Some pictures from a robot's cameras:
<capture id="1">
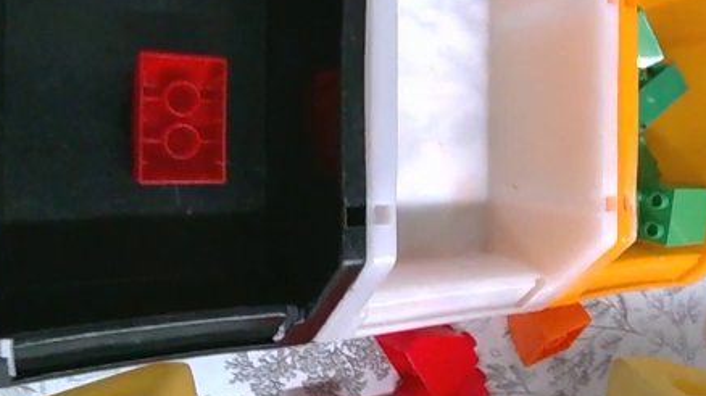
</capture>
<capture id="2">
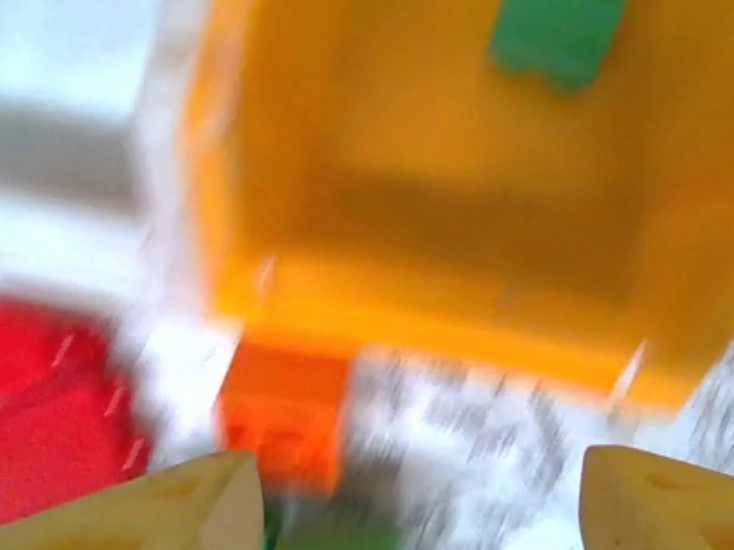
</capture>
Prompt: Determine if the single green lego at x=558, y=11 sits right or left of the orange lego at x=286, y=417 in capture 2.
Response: right

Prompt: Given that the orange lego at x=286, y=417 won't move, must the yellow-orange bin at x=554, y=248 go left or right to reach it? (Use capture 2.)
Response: left

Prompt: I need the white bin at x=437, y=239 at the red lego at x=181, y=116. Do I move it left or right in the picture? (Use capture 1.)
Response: left

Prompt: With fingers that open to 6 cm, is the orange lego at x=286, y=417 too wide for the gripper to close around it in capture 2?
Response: no

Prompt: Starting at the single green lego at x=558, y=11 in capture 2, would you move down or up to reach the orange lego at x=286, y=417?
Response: down

